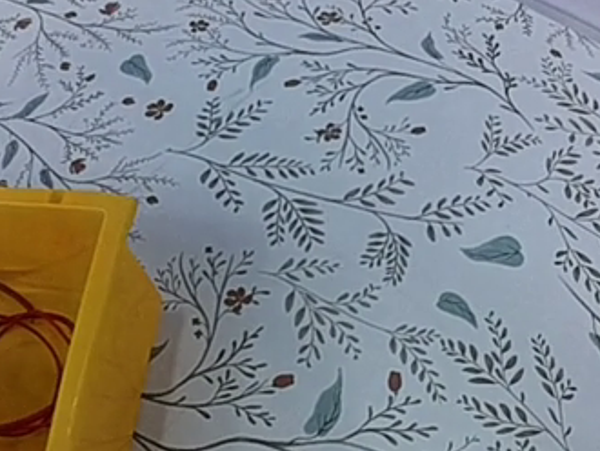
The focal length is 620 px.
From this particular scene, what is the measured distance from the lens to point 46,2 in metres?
0.45

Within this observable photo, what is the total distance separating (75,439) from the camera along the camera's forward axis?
0.19m

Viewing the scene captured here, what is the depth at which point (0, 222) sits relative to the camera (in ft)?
0.83

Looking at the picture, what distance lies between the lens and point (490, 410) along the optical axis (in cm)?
25.9

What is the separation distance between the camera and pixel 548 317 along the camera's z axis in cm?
28.1

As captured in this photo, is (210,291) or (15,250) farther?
(210,291)

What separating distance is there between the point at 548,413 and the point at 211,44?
30.6 centimetres

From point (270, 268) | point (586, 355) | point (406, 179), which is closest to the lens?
point (586, 355)

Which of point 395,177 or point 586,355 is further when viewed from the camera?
point 395,177

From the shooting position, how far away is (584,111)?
352 mm

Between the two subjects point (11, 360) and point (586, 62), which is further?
point (586, 62)

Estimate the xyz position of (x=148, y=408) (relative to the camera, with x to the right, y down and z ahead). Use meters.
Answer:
(-0.071, 0.083, 0.272)

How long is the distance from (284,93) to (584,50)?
208 mm

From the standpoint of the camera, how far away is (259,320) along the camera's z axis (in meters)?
0.29

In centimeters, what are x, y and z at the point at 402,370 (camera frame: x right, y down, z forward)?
(4.6, 6.6, 27.3)

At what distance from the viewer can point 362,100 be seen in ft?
1.20

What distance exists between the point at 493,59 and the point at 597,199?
121 mm

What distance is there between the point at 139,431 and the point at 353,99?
223 millimetres

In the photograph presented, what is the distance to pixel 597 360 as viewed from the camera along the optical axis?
0.27m

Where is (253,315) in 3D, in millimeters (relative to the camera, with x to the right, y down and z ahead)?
(-22, 43, 293)

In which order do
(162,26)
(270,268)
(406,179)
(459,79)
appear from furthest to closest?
(162,26) > (459,79) > (406,179) > (270,268)

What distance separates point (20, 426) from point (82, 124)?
0.623 ft

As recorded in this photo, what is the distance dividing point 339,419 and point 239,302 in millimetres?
75
